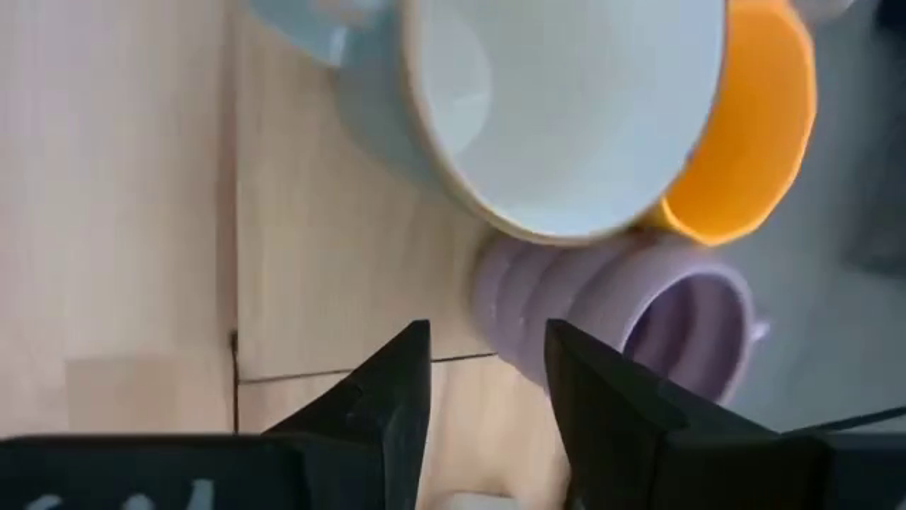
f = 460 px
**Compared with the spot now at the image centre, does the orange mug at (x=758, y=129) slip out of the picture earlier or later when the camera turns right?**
later

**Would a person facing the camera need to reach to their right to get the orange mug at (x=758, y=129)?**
no

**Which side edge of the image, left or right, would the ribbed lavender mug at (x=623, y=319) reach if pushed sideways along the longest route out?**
left

